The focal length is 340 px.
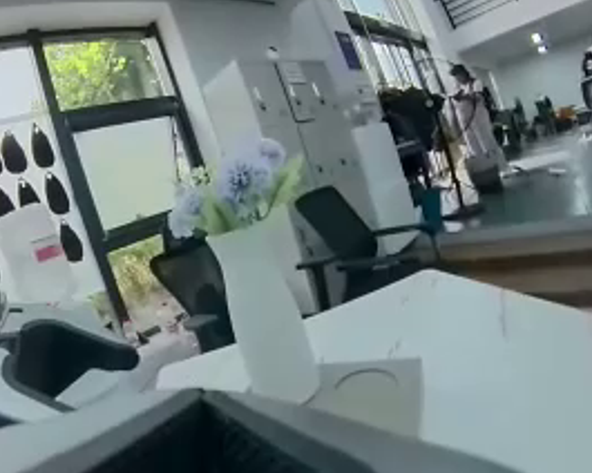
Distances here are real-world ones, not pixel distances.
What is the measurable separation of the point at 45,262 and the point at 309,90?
1.963m

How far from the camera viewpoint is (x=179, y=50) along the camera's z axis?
2161 mm

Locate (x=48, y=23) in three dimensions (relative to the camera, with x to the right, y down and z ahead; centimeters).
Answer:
(-157.2, -145.3, 161.2)

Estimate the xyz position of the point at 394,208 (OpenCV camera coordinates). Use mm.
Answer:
(799, -221, 2775)

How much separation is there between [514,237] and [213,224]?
259.8cm

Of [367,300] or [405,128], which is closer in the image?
[367,300]

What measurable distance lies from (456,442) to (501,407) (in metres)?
0.077

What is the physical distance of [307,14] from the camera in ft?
10.436

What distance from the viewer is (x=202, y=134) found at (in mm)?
2346

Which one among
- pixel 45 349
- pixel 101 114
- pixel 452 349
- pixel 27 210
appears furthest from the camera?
pixel 101 114

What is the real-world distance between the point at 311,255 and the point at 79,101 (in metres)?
1.852

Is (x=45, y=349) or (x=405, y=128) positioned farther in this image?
(x=405, y=128)

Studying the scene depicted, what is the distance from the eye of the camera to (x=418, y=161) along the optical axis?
3665 millimetres

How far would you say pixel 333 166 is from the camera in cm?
234.1

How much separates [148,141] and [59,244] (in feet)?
3.860

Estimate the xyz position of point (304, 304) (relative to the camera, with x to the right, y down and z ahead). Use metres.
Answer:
(0.062, 0.425, 2.120)

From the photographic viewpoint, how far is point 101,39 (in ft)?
6.495

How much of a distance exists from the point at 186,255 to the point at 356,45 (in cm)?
339.7

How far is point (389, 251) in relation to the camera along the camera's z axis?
270.2 centimetres

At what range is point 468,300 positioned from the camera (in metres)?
0.671

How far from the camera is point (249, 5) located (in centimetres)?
263.2

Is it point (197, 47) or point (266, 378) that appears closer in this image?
point (266, 378)

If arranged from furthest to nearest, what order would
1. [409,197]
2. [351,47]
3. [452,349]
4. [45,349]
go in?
[351,47] → [409,197] → [452,349] → [45,349]
